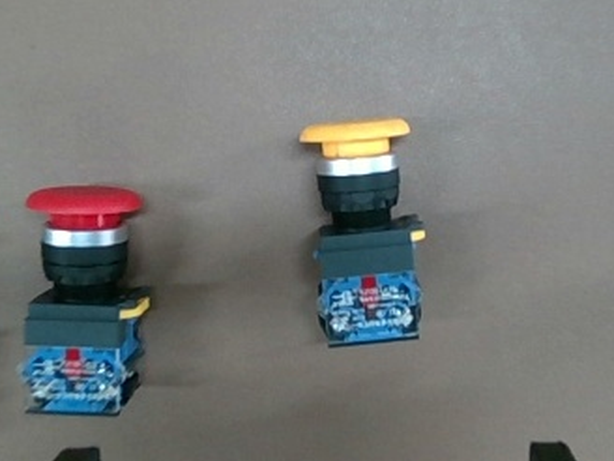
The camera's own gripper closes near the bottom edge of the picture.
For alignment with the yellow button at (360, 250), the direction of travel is right.
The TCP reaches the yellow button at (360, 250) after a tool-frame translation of 0.011 m to the right, 0.029 m up and 0.095 m forward.
